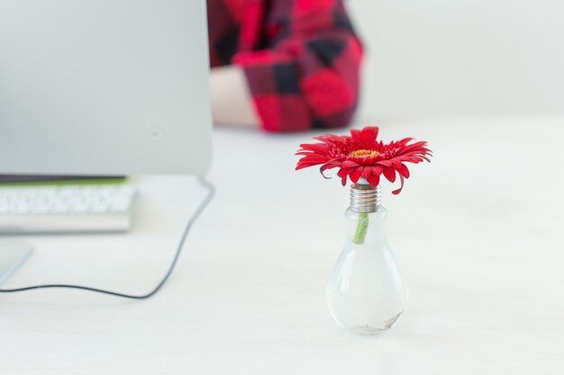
need distance the light bulb vase at <366, 270> to the red gerbera flower at <364, 156>
In millimeters, please.
93

From where the camera stands, is the red gerbera flower at <364, 156> or pixel <495, 245> closer?
red gerbera flower at <364, 156>

How far is the light bulb vase at <366, 270> from where the picture was taken in millimeters?
877

How far from the camera would you say pixel <188, 155> is in millimeters?
1082

Of pixel <313, 227> and pixel <412, 314>, which sits deeper in the scene?
pixel <313, 227>

how far between pixel <495, 245> and pixel <188, 155>
In millimeters, please.
306

